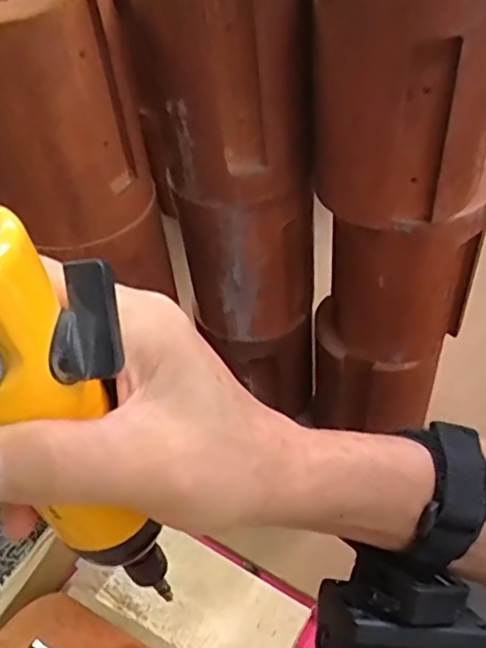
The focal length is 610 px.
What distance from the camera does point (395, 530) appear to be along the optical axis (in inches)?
9.29

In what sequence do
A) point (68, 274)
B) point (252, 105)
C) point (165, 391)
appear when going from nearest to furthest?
point (68, 274)
point (165, 391)
point (252, 105)

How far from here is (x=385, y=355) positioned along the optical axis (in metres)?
0.356

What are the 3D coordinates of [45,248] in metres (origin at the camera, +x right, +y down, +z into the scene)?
(-0.096, -0.036, 0.299)

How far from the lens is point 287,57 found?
0.264 metres

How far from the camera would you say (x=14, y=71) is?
0.240 meters

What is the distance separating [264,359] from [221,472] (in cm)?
22.7

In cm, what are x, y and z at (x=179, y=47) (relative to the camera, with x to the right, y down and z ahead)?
(-2.6, -11.1, 25.9)

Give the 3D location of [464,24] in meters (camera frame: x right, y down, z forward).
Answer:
(0.076, -0.102, 0.221)

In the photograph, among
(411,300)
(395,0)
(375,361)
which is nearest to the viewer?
(395,0)

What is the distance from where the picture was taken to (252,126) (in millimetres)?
285

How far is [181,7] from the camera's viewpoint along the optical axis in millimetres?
248

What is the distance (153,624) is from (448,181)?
29.8 centimetres

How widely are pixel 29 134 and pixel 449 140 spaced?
0.171 m

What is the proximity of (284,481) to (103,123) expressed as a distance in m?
0.178

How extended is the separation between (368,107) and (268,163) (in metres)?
0.060

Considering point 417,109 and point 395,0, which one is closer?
point 395,0

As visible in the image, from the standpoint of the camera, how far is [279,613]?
0.359 meters

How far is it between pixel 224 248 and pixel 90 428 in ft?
0.618

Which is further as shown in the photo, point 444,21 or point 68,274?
point 444,21

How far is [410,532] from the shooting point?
23.8 centimetres

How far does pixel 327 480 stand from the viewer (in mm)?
213

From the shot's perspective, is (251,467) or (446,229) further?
(446,229)
